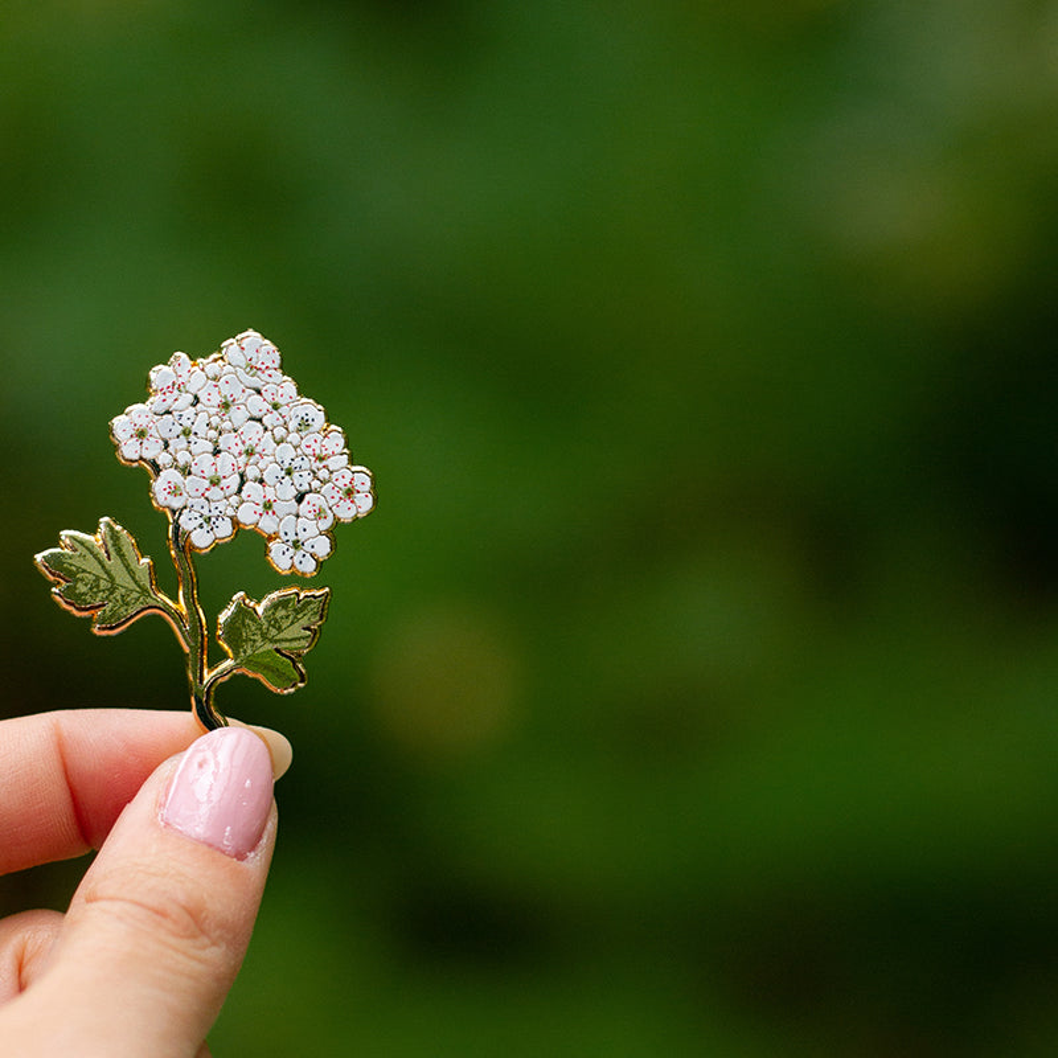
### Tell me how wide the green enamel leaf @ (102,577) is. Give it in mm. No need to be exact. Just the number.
10

